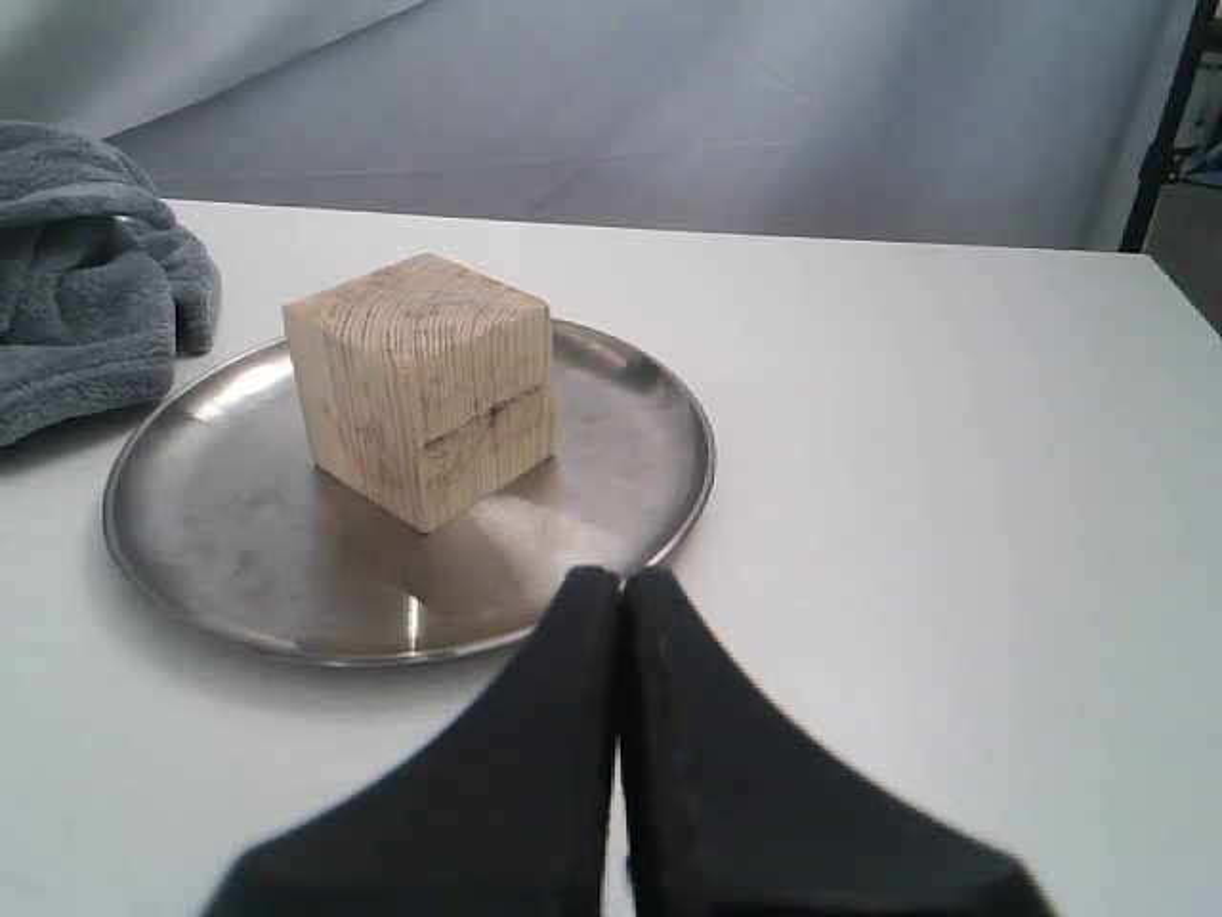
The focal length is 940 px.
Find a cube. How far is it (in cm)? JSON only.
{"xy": [422, 358], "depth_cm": 36.0}
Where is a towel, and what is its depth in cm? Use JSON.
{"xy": [107, 287], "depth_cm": 48.3}
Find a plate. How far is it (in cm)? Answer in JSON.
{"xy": [243, 539], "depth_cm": 38.9}
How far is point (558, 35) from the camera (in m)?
1.064
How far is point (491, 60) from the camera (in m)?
1.083
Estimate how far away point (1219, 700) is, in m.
0.336
